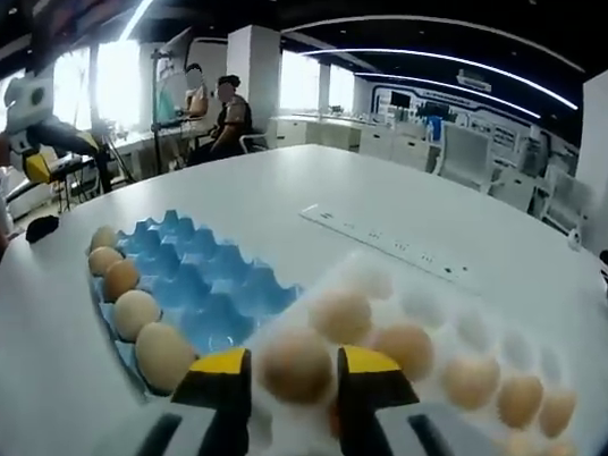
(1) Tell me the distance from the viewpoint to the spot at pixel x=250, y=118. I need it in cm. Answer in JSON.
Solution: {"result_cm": 191.7}
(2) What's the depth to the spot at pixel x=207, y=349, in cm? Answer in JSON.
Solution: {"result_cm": 13.0}
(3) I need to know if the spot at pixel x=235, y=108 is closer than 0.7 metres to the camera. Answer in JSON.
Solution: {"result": false}
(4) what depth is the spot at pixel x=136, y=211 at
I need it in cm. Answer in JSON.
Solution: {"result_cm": 36.4}
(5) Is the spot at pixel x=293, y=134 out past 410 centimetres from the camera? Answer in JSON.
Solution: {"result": false}
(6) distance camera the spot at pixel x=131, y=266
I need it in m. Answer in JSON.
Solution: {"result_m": 0.164}
